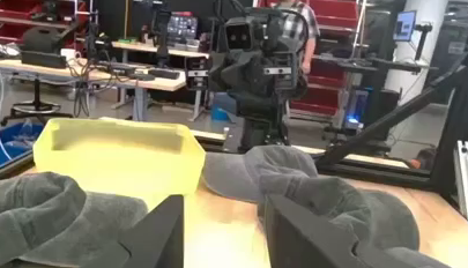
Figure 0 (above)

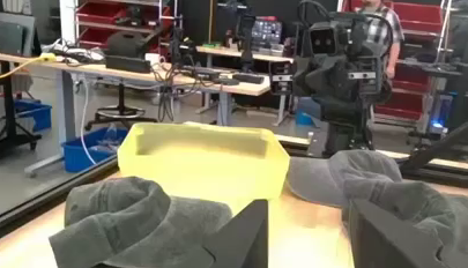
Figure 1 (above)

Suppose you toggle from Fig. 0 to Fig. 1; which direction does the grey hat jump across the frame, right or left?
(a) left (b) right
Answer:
b
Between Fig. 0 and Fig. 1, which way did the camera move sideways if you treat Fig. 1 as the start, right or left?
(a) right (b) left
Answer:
a
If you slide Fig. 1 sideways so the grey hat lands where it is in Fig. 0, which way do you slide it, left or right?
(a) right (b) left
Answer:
b
